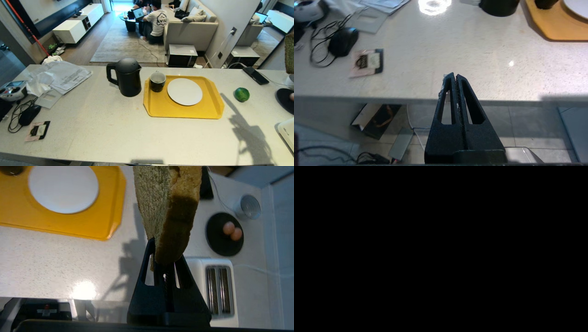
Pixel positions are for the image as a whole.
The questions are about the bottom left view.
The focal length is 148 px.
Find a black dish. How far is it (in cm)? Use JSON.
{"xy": [215, 241], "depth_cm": 59.1}
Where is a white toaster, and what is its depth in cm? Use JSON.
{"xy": [218, 288], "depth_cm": 42.3}
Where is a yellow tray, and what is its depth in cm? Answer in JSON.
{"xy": [68, 223], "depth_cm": 47.2}
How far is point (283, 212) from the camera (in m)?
0.697
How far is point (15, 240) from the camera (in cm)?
42.8
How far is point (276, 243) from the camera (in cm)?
70.3
